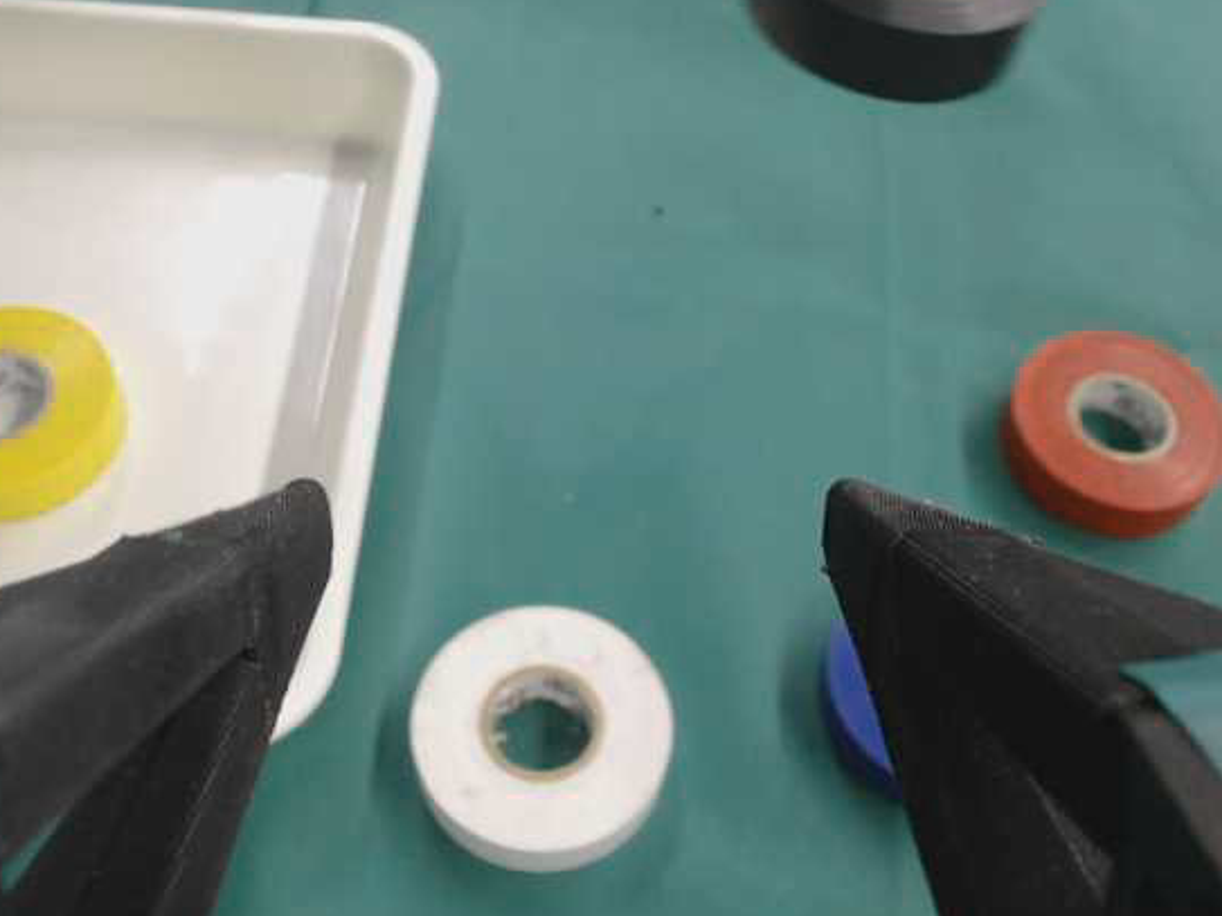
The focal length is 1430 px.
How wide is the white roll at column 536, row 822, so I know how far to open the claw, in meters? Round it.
0.08 meters.
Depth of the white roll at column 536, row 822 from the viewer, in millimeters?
401 millimeters.
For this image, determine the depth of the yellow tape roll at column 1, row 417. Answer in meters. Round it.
0.47 meters.
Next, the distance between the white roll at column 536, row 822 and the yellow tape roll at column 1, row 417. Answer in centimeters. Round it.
23 centimeters.
